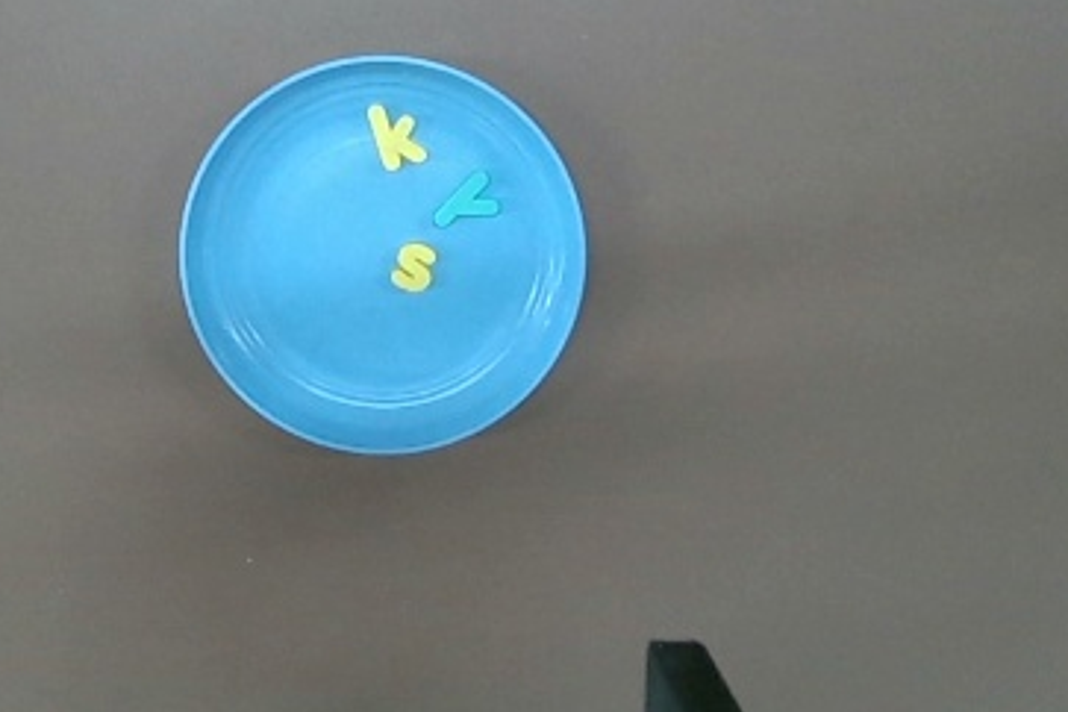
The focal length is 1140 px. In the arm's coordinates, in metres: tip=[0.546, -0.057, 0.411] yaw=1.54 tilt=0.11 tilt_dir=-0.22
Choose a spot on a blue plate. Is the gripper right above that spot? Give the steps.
Blue plate: at (381, 225)
Going straight down, the gripper lands at: (381, 201)
Gap right in the picture ≈ -0.001 m
Gap up in the picture ≈ -0.012 m
Picture right, in the arm's axes = (cos(yaw), sin(yaw)) = (cos(1.54), sin(1.54)) = (0.031, 1.000)
Picture up, in the arm's axes = (-sin(yaw), cos(yaw)) = (-1.000, 0.031)
Move = gap right · picture right + gap up · picture up = -0.001 · (0.031, 1.000) + (-0.012) · (-1.000, 0.031) = (0.012, -0.001) m
Target = tip + move = (0.546, -0.057) + (0.012, -0.001) = (0.558, -0.058) m
Distance to move = √(0.012² + (-0.001)²) = 0.012 m
Lined up (within 0.02 m)? 0.012 < 0.02, so yes
